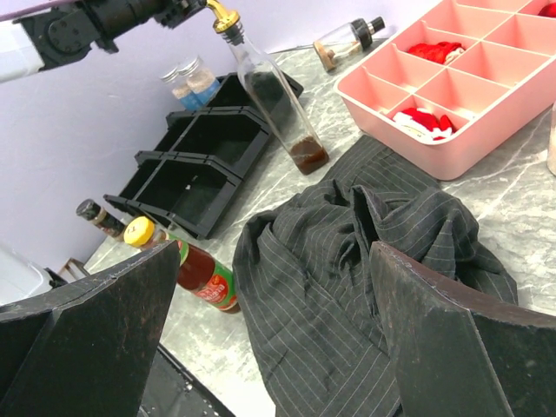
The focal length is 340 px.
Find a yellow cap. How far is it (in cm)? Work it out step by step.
Position in the image: (140, 230)
Edge pixels: (127, 243), (150, 221)
Span in the image = √((150 - 127)² + (243 - 221)²) = 32 px
True span ≈ 3.3 cm
Distance = focal length × true span / span in the image = 340 × 3.3 / 32 = 35.1 cm
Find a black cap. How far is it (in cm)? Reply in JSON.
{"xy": [88, 210], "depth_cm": 66.5}
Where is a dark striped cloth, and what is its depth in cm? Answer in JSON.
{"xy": [301, 264], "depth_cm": 42.4}
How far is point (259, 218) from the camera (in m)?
0.486
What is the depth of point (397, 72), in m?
0.565
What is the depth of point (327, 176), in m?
0.541
